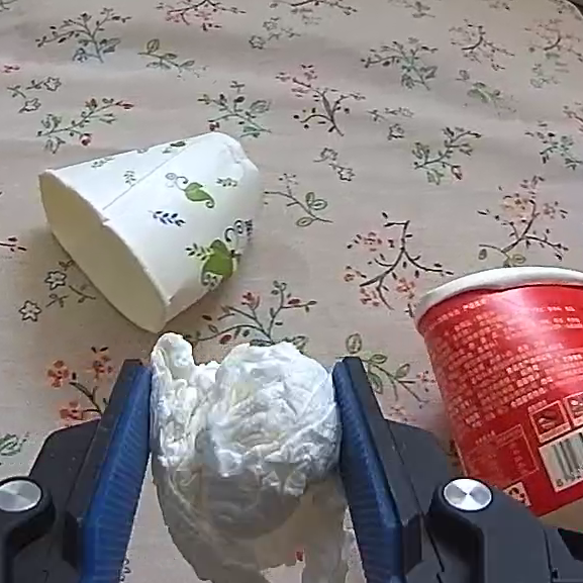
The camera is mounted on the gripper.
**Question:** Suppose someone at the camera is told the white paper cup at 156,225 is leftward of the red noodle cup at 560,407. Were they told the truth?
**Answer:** yes

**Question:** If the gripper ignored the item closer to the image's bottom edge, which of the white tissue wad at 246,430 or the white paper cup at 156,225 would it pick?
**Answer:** the white paper cup

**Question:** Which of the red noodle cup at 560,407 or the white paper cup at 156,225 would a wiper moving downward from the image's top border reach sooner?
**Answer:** the white paper cup

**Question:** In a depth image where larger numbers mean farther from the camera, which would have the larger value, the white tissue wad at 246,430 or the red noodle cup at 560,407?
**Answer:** the red noodle cup

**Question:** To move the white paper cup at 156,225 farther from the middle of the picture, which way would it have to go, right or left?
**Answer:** left

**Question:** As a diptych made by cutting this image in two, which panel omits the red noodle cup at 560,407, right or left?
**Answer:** left

